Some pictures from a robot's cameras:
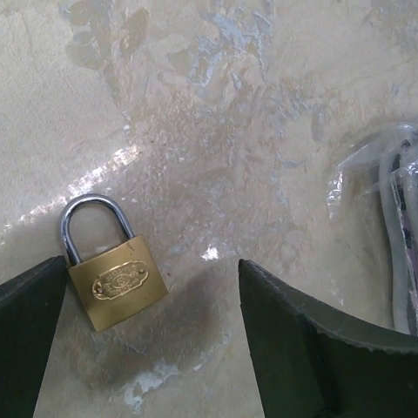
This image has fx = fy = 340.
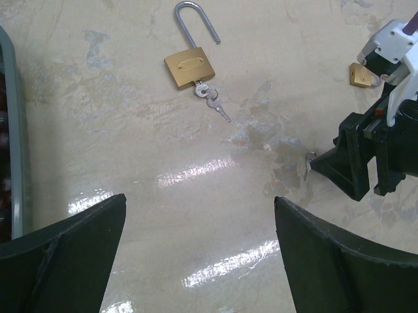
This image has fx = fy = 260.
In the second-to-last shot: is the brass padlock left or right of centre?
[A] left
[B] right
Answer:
A
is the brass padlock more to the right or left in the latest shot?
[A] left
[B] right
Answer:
B
